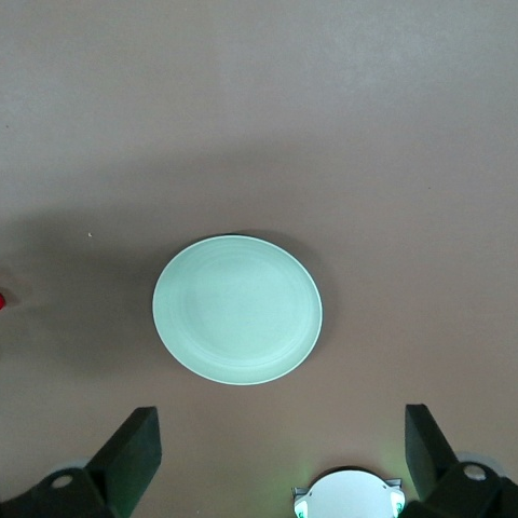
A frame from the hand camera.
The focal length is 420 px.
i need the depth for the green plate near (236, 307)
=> Roughly 57.0 cm from the viewpoint.
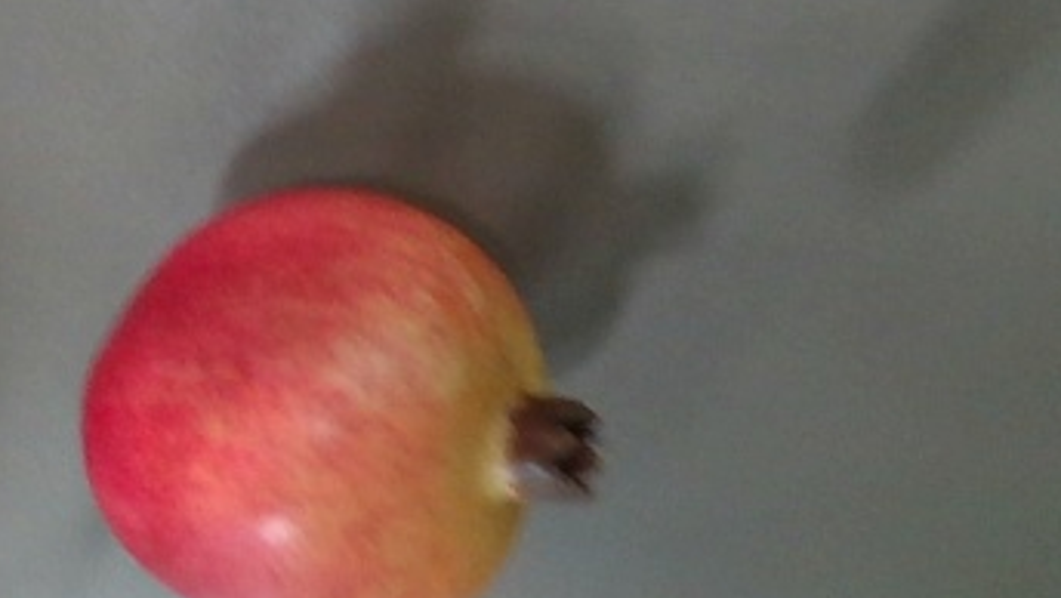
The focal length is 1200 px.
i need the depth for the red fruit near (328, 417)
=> Roughly 17.0 cm from the viewpoint.
